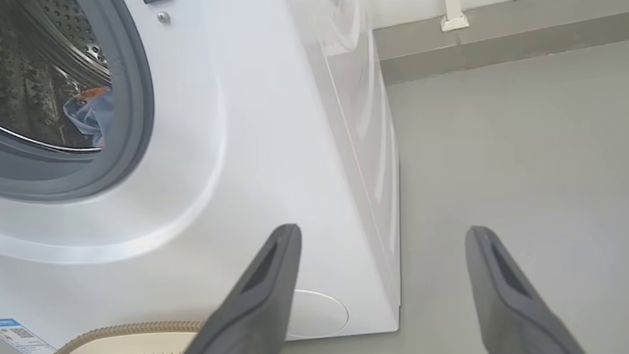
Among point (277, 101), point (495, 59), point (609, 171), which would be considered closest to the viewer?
point (277, 101)

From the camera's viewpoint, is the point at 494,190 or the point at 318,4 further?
the point at 494,190

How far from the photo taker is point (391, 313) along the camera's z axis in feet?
1.621

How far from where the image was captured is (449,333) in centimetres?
51.4

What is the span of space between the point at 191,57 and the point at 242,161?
0.092m

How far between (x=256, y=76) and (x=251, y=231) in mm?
168

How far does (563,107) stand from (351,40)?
55.8 centimetres

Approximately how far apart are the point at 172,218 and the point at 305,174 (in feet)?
0.554

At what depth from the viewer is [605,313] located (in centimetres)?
45.7

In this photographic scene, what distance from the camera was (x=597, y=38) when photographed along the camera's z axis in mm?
952

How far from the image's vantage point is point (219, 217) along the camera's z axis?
1.398 feet

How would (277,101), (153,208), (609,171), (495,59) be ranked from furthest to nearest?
1. (495,59)
2. (609,171)
3. (153,208)
4. (277,101)

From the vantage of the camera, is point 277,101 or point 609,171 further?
point 609,171

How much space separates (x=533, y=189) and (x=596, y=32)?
56.6 cm

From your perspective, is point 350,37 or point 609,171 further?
point 609,171

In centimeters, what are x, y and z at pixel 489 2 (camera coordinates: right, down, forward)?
(50.1, -50.4, 116.3)

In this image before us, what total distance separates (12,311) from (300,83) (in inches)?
21.31

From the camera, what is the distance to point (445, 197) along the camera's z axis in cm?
71.5

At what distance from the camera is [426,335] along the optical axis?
0.523m

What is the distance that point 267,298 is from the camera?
8.2 cm

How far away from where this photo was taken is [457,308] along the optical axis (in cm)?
53.9

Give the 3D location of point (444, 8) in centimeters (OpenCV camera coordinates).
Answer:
(37.0, -48.2, 117.2)

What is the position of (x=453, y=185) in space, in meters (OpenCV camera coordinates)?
(0.253, 0.014, 0.737)
